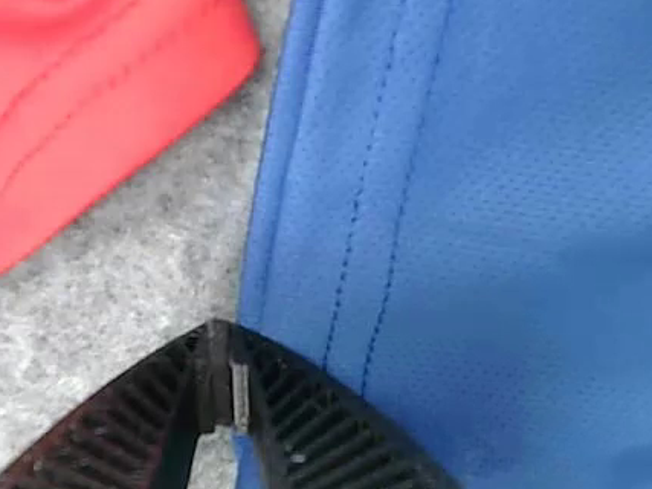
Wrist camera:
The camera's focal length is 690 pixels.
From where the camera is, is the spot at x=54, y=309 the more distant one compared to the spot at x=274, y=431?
Yes.
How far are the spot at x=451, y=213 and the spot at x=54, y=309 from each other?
Approx. 72mm.
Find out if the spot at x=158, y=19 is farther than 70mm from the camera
Yes.
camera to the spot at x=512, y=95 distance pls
Approx. 110mm.
